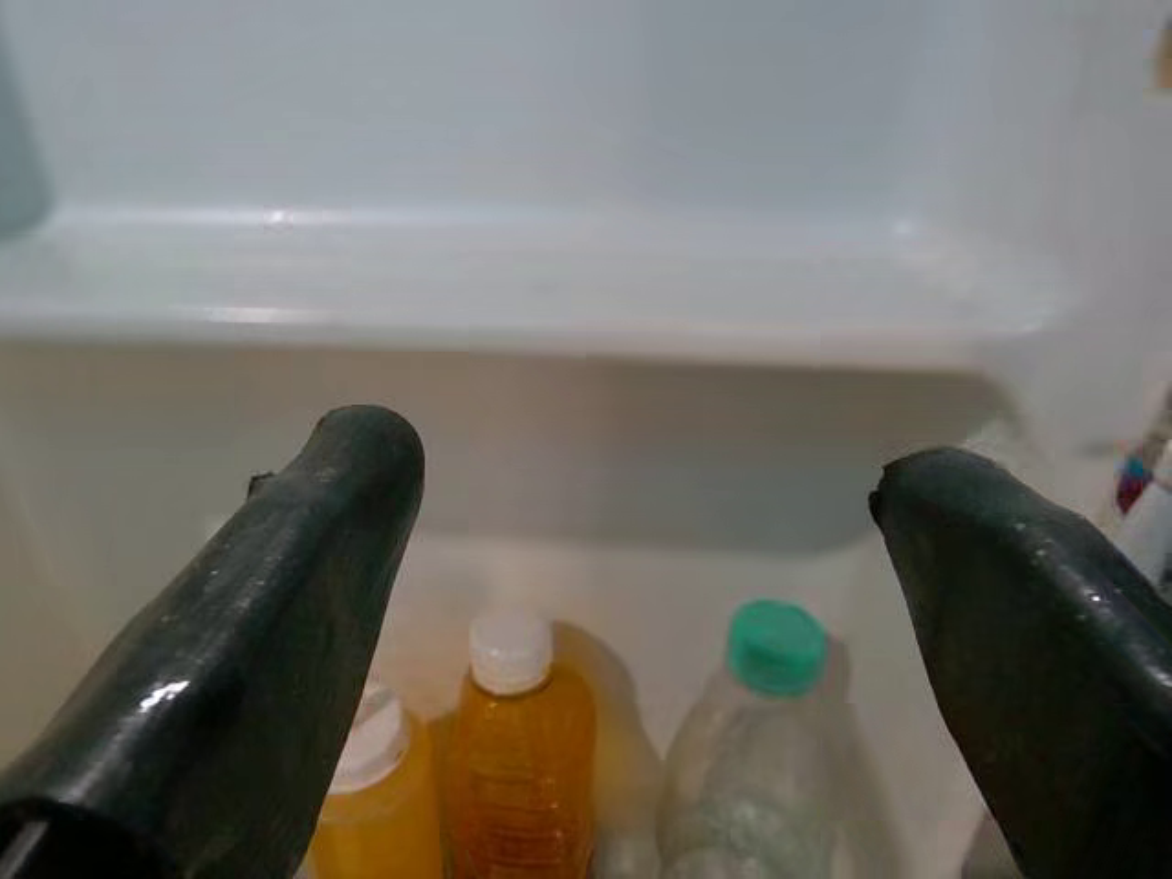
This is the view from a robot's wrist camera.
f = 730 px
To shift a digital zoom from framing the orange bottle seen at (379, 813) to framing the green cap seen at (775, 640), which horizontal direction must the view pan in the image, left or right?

right

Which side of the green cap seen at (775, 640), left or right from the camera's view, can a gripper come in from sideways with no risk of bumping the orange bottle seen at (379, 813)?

right

